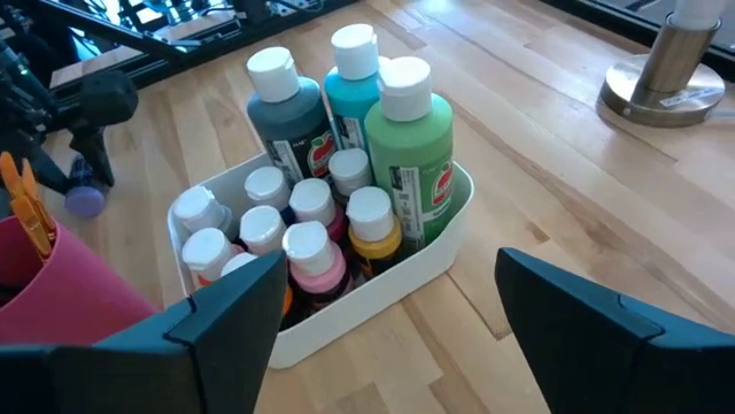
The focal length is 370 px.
**Question:** How far off is the spot at 423,225 from whoever took this picture? Answer in a sentence.
**Answer:** The distance between the camera and the spot at 423,225 comes out to 24.8 cm.

**Question:** The spot at 175,351 and the spot at 487,137: how much farther off is the second one? Answer in a sentence.
**Answer:** The front-to-back separation from the spot at 175,351 back to the spot at 487,137 is 33.0 cm.

**Question:** Which is closer to the camera if you compare the spot at 573,258 and the spot at 314,143? Answer in a sentence.
**Answer:** Between the spot at 573,258 and the spot at 314,143, the one closer to the camera is the spot at 314,143.

**Question:** What depth does the camera see the spot at 410,247 at? Answer in a sentence.
**Answer:** The picture puts the spot at 410,247 at a depth of 26.7 cm.

**Question:** how far away is the spot at 308,194 from the camera in this shot
Answer in a sentence.
**Answer:** The distance from the camera to the spot at 308,194 is 23.5 cm.

**Question:** From the spot at 175,351, how far is the spot at 308,194? Answer in a sentence.
**Answer:** Between the spot at 175,351 and the spot at 308,194, the distance is 18.3 cm.

